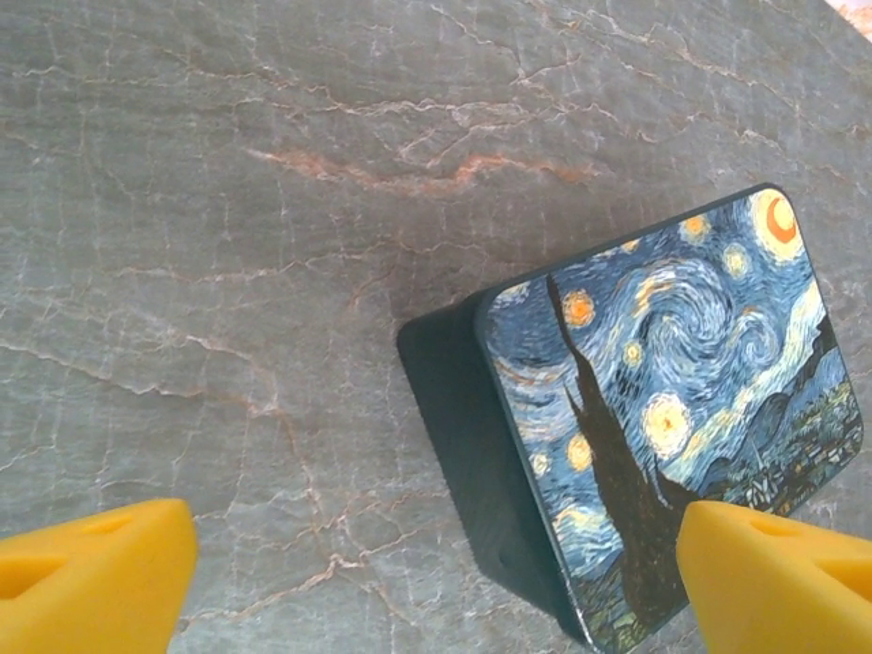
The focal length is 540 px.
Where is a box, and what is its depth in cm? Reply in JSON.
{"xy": [668, 409], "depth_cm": 19.1}
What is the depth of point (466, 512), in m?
0.225
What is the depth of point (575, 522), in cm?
17.0
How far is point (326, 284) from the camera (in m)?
0.222
